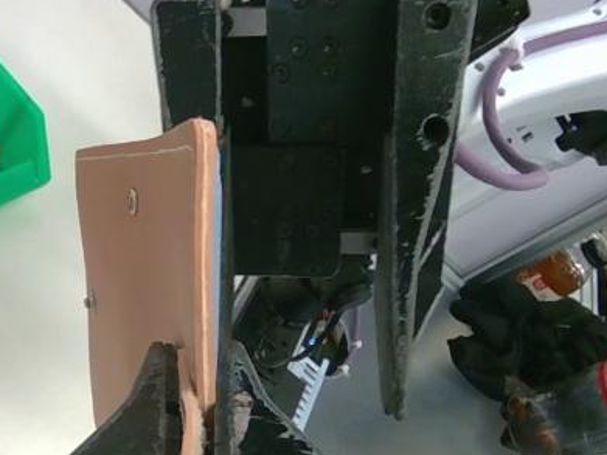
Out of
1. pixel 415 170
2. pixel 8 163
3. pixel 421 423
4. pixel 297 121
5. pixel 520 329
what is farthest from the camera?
pixel 520 329

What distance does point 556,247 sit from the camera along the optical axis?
94.7 centimetres

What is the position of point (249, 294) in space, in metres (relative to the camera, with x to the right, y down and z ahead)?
(-0.060, 0.072, 0.716)

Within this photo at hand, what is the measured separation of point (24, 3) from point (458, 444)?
715 millimetres

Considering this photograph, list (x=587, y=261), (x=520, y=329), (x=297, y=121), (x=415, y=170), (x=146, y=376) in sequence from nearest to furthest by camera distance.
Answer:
(x=146, y=376)
(x=415, y=170)
(x=297, y=121)
(x=520, y=329)
(x=587, y=261)

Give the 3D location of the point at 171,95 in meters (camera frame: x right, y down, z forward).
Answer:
(-0.041, -0.040, 0.205)

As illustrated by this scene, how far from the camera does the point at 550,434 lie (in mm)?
869

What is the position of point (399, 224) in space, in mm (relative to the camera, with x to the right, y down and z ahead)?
(26, -1, 191)

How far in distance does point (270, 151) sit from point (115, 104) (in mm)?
548

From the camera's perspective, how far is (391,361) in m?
0.179

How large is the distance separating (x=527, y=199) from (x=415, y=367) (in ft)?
0.887

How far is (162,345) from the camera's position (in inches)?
5.18

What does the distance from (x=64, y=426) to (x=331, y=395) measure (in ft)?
1.014

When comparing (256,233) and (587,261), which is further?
(587,261)

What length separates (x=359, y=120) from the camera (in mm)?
226

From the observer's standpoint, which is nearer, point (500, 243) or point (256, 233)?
point (256, 233)

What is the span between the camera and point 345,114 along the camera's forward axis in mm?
225

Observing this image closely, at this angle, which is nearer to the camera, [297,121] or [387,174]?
[387,174]

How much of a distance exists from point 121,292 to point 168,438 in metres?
0.089

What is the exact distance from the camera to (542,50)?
42.6cm

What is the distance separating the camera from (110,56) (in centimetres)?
76.8

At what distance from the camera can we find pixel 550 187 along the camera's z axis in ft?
2.992

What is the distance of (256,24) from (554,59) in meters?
0.262
